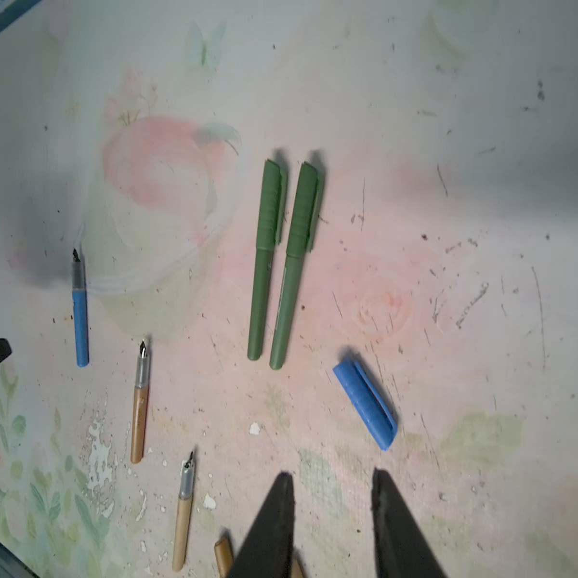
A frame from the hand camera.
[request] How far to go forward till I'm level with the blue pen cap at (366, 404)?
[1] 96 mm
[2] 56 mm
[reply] 1
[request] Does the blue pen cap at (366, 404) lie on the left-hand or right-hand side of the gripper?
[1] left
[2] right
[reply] 2
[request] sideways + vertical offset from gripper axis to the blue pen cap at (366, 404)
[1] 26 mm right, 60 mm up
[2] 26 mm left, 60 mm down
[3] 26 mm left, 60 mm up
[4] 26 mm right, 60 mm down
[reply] 4
